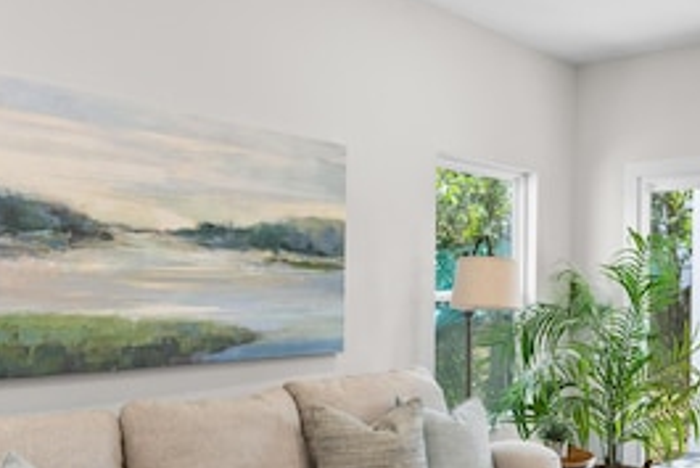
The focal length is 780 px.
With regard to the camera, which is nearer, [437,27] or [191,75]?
[191,75]

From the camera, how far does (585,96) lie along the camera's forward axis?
4897mm

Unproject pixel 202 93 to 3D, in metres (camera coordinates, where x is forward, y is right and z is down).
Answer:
(3.18, -0.51, -0.51)

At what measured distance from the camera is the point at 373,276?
3709mm

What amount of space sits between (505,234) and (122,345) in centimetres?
244

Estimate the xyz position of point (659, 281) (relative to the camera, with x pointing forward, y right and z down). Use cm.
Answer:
(411, 173, 26)

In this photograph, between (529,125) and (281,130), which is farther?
(529,125)

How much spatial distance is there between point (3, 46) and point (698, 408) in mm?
3605

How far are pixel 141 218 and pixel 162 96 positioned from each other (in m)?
0.45

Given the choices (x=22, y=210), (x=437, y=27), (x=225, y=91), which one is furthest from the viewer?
(x=437, y=27)

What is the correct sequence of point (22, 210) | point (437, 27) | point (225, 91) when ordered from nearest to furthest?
point (22, 210) → point (225, 91) → point (437, 27)

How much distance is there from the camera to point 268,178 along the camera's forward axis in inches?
130

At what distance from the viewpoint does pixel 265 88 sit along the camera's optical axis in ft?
11.1

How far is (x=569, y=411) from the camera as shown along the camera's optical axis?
164 inches

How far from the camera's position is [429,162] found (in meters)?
4.01

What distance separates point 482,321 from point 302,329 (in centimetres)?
135

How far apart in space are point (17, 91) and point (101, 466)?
1184 mm

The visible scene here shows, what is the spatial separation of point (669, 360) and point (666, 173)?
3.70ft

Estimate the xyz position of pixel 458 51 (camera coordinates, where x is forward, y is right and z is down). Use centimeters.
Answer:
(420, 60, -96)

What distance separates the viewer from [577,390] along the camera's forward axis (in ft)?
14.5

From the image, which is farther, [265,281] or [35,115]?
[265,281]

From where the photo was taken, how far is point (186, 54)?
10.3 ft

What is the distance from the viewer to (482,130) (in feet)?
14.1
